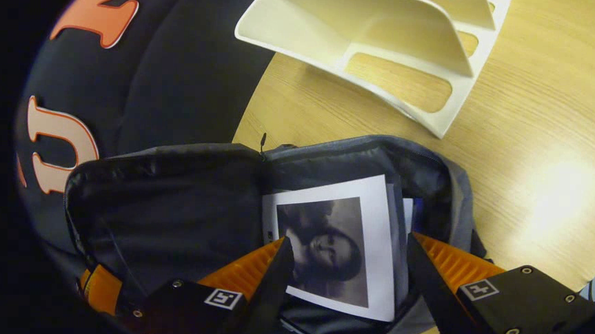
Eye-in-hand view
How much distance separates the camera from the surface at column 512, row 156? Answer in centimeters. Roughly 14.1 cm.
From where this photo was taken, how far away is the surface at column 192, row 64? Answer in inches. It's 17.2 in away.
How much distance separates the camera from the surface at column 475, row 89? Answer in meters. Somewhere near 0.172 m.
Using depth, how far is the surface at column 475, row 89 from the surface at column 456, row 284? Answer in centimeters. Around 23.2 cm, point to point.
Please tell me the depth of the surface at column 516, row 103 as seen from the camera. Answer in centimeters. 13.3 cm.
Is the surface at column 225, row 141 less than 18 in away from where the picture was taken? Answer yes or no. No
